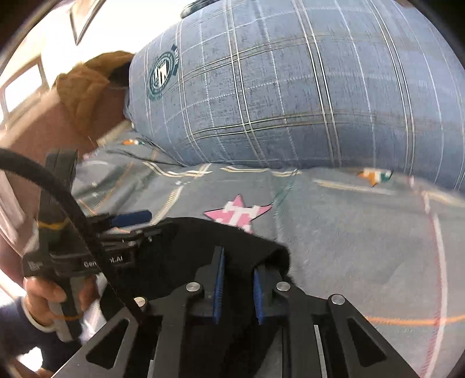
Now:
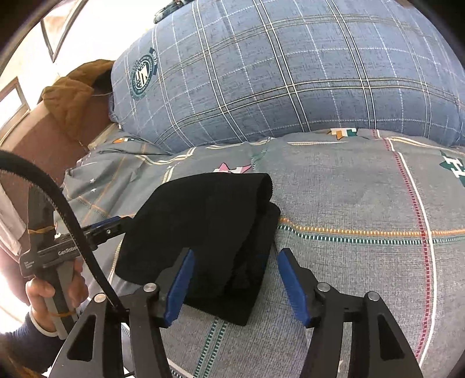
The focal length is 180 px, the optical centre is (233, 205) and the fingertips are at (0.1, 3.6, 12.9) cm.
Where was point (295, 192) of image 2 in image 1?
[319, 257]
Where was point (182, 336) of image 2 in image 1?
out of view
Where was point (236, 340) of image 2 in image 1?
out of view
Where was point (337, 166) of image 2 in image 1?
[369, 228]
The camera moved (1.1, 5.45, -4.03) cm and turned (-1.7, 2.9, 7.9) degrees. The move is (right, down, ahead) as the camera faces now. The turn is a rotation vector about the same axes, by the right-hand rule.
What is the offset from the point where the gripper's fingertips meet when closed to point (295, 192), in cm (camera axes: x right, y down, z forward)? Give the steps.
Same point in image 1: (319, 257)
Lens distortion: too large to triangulate
Depth ≈ 21.5 cm
Right of the camera ≈ 7.7 cm
Down from the camera ≈ -1.6 cm
Offset = (right, down, depth) - fingertips = (7.7, -1.6, 21.5) - (0.1, 3.6, 12.9) = (7.6, -5.2, 8.6) cm
Between the fingers? no
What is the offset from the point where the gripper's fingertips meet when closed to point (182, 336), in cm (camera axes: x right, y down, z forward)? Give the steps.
Same point in image 1: out of view, so can't triangulate
Depth ≈ 14.7 cm
Right of the camera ≈ -5.4 cm
Down from the camera ≈ 13.8 cm
Offset = (right, down, depth) - fingertips = (-5.4, 13.8, 14.7) - (0.1, 3.6, 12.9) = (-5.5, 10.2, 1.8) cm
Between the fingers? no
